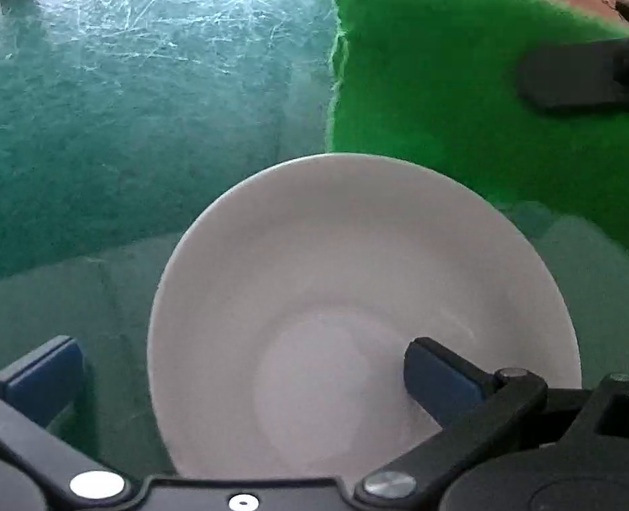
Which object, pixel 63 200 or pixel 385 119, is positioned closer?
pixel 385 119

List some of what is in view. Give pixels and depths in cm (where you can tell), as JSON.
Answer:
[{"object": "round white ceramic bowl", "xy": [362, 296], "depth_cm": 14.0}, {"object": "scratched green glass table", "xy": [37, 108]}]

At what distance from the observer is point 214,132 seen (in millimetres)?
204

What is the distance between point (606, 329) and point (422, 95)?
0.472 feet

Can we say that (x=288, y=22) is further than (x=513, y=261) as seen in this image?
Yes

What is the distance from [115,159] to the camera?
187 mm

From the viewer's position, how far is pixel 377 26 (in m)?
0.129

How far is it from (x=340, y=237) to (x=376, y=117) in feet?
0.125

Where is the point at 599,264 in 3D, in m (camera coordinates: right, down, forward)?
(0.140, 0.006, 0.217)

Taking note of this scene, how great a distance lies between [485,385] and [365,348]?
45 millimetres

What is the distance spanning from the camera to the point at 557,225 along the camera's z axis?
0.222 metres

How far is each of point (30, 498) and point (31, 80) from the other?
21.2 centimetres

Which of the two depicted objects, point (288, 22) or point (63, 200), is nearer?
point (63, 200)

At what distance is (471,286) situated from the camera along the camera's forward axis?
5.40 inches

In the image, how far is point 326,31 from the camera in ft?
0.846

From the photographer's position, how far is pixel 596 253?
220 mm

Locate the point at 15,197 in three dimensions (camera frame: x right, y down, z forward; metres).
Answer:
(-0.116, -0.022, 0.168)

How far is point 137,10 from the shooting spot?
0.239 metres
